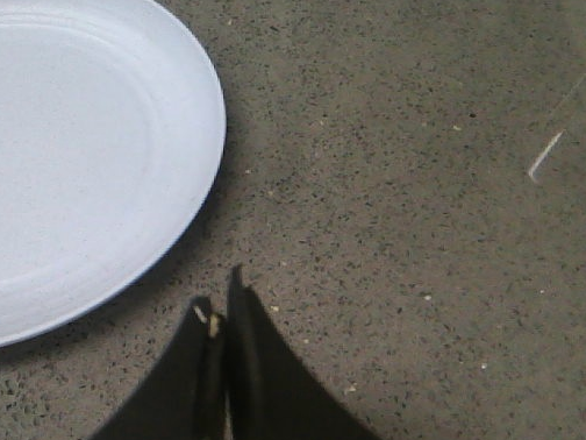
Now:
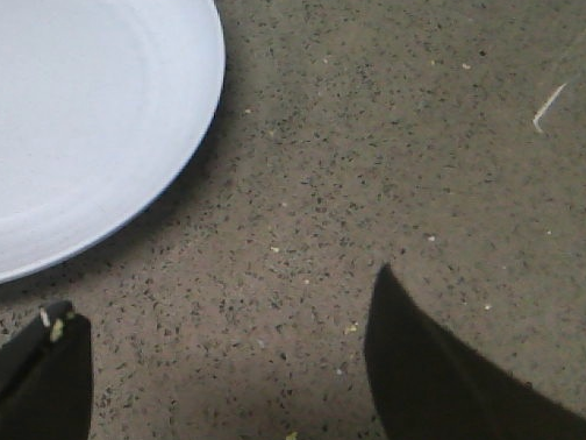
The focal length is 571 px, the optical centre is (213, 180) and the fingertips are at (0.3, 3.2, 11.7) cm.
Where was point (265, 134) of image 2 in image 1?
[265, 194]
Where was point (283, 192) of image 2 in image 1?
[282, 251]
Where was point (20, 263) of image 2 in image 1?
[26, 325]
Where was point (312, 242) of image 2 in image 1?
[311, 301]
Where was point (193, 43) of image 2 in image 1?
[195, 108]
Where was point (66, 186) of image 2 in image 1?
[72, 247]
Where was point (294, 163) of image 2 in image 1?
[293, 222]
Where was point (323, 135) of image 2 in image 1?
[321, 195]
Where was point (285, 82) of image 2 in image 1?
[283, 143]
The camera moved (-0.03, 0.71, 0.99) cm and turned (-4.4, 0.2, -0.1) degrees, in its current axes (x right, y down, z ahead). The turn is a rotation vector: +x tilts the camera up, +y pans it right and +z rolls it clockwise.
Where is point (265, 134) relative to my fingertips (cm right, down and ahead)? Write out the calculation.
Match in image 1: (265, 194)
Lens distortion: small
Corrected for the turn = (265, 194) rotated by (4.4, -0.2, 0.1) degrees = (263, 150)
Parallax in y = 150 − 134 = 16 px
Pixels from centre = 150 − 180 = -30 px
Depth = (focal length × move down − pixels from centre × move ahead) / parallax = (571 × 0.71 − (-30) × 0.99) / 16 = (405.41 − (-29.7)) / 16 = 435.11 / 16 = 27.2 cm
Right of the camera = (x − centre x) × depth / focal length = (265 − 213) × 27.2 / 571 = 2.5 cm
Down from the camera = (y − centre y) × depth / focal length = (134 − 180) × 27.2 / 571 = -2.2 cm
Offset = (right, down, depth) − fingertips = (2.5, -2.2, 27.2) − (0.3, 3.2, 11.7) = (2.2, -5.4, 15.5) cm
Between the fingers? no
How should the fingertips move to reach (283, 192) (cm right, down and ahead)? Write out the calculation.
Match in image 1: (282, 251)
Lens distortion: small
Corrected for the turn = (282, 251) rotated by (4.4, -0.2, 0.1) degrees = (279, 207)
Parallax in y = 207 − 192 = 15 px
Pixels from centre = 207 − 180 = 27 px
Depth = (focal length × move down − pixels from centre × move ahead) / parallax = (571 × 0.71 − 27 × 0.99) / 15 = (405.41 − 26.73) / 15 = 378.68 / 15 = 25.2 cm
Right of the camera = (x − centre x) × depth / focal length = (283 − 213) × 25.2 / 571 = 3.1 cm
Down from the camera = (y − centre y) × depth / focal length = (192 − 180) × 25.2 / 571 = 0.5 cm
Offset = (right, down, depth) − fingertips = (3.1, 0.5, 25.2) − (0.3, 3.2, 11.7) = (2.8, -2.7, 13.5) cm
Between the fingers? no
